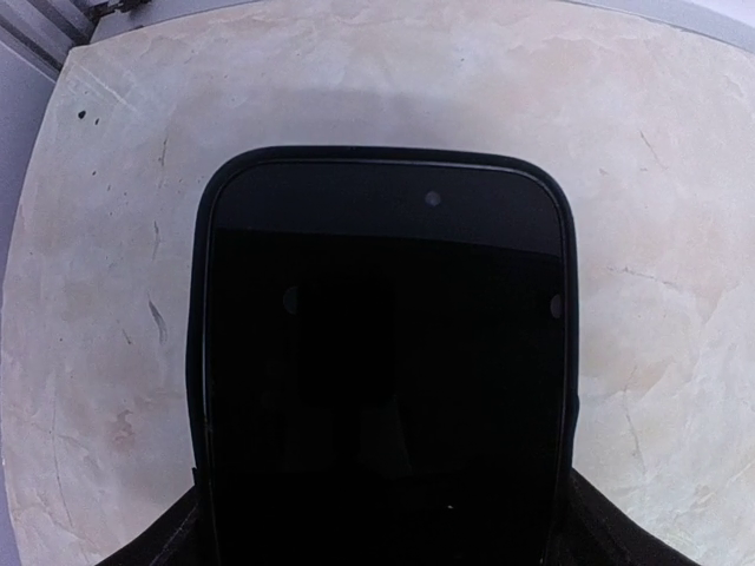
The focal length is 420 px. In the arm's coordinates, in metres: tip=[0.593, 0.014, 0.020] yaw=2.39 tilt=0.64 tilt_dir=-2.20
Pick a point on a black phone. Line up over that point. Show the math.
Black phone: pixel (382, 353)
Spot straight below the gripper: (383, 490)
Offset right in the picture ≈ 0.002 m
Offset up in the picture ≈ 0.035 m
Picture right, in the arm's axes = (cos(yaw), sin(yaw)) = (cos(2.39), sin(2.39)) = (-0.731, 0.683)
Picture up, in the arm's axes = (-sin(yaw), cos(yaw)) = (-0.683, -0.731)
Move = offset right * picture right + offset up * picture up = 0.002 * (-0.731, 0.683) + 0.035 * (-0.683, -0.731) = (-0.025, -0.024) m
New position = tip + move = (0.593, 0.014) + (-0.025, -0.024) = (0.568, -0.010) m
Length of the move = sqrt((-0.025)^2 + (-0.024)^2) = 0.035 m
Lined up before moving (within 0.02 m)? 0.035 >= 0.02, so no
